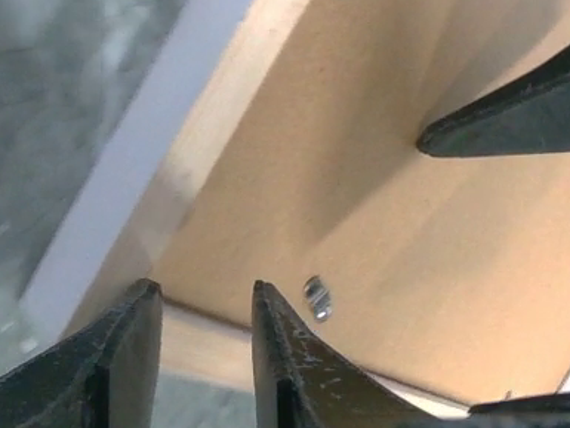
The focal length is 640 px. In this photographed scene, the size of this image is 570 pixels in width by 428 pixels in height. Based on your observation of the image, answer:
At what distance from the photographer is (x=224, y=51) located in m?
0.140

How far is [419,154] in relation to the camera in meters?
0.228

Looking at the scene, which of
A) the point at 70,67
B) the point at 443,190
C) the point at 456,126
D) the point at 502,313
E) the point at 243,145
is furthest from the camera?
the point at 502,313

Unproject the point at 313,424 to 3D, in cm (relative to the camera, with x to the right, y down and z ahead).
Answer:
(0.3, 2.3, 7.2)

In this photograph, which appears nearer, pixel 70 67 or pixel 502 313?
pixel 70 67

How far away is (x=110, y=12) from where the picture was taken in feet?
0.448

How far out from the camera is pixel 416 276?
0.262 meters

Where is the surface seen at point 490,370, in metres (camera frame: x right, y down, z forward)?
(0.113, 0.087, 0.362)

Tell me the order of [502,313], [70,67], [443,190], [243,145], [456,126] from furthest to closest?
[502,313] > [443,190] > [456,126] > [243,145] > [70,67]

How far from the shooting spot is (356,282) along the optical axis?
232 mm

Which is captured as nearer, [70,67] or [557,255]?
[70,67]

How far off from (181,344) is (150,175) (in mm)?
58

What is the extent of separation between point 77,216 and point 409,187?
0.412 ft

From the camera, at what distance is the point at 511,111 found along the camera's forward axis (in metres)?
0.198

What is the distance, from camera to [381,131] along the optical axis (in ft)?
0.677

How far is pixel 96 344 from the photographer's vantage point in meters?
0.101

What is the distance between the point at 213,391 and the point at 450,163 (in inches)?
4.72

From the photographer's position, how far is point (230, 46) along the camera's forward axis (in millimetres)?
140

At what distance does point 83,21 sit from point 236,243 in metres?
0.074

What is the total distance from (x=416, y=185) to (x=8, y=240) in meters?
0.145

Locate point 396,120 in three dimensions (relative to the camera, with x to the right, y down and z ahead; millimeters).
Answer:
(35, -30, 210)

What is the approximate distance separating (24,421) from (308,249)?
0.141 m

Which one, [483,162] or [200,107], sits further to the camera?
[483,162]
